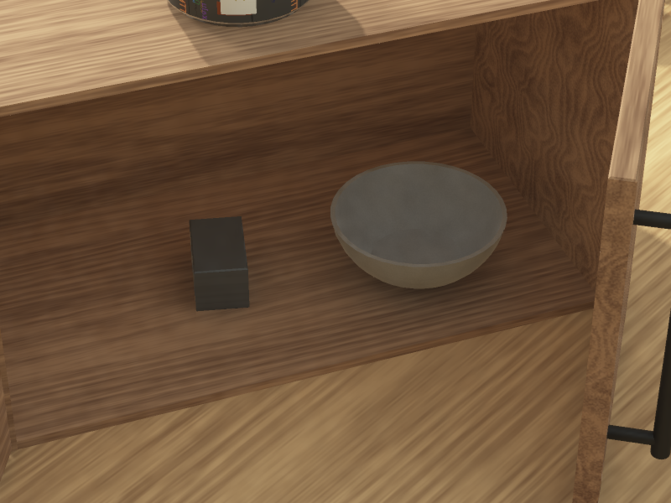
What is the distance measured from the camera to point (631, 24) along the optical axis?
1.054 metres

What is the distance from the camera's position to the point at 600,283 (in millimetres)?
931

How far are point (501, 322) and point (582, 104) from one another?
0.473 feet

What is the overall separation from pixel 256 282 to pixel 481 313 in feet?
0.477

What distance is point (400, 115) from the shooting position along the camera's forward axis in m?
1.301

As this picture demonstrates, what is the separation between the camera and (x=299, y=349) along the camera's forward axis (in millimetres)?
1140

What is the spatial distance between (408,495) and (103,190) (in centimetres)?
33.3

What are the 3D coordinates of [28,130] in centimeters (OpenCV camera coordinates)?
(-19.8, -7.8, 120.1)

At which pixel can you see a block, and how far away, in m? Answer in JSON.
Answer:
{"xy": [219, 263], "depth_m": 1.155}

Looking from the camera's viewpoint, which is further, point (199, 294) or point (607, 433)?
point (199, 294)

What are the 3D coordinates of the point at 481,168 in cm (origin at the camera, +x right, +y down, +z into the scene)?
(10.1, -5.8, 129.1)

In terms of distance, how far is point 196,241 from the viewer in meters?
1.172

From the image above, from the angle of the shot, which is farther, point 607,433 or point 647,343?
point 647,343

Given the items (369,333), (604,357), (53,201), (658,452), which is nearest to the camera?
(604,357)

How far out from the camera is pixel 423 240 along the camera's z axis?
1219 millimetres

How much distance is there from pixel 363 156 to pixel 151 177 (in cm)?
15.2

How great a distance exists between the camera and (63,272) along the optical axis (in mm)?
1199

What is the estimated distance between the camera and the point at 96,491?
41.43 inches
